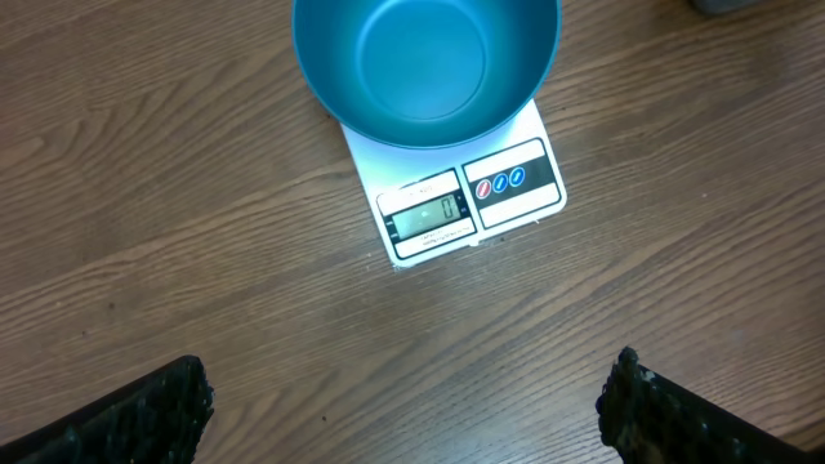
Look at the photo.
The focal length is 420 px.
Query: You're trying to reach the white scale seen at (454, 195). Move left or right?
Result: right
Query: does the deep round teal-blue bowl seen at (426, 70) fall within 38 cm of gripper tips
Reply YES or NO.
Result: YES
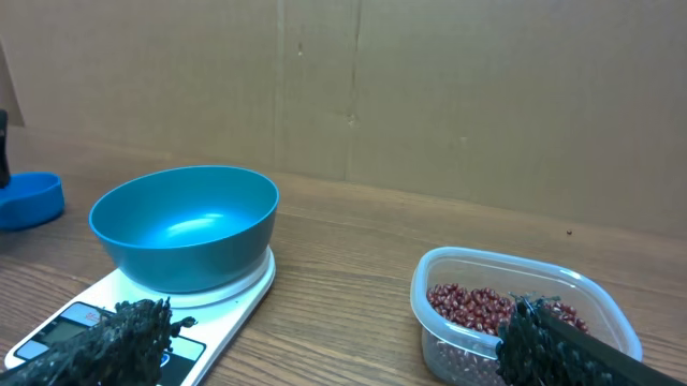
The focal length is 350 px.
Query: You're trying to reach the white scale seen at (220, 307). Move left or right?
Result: left
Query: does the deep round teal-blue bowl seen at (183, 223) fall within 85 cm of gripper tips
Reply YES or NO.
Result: YES
